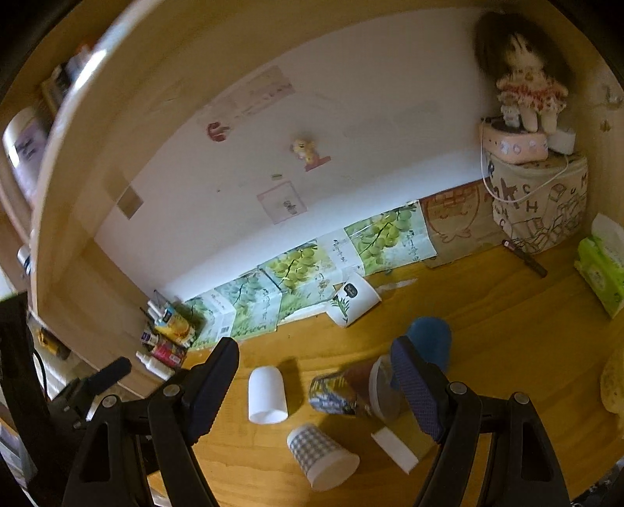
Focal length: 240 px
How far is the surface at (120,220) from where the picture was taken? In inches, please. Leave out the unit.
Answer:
18
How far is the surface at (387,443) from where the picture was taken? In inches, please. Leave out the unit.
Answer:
8
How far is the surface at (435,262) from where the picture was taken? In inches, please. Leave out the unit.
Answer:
16
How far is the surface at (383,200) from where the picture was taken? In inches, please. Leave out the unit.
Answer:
16
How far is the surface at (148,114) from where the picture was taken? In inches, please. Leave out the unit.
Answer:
11
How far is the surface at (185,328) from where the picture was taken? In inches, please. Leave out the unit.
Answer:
25
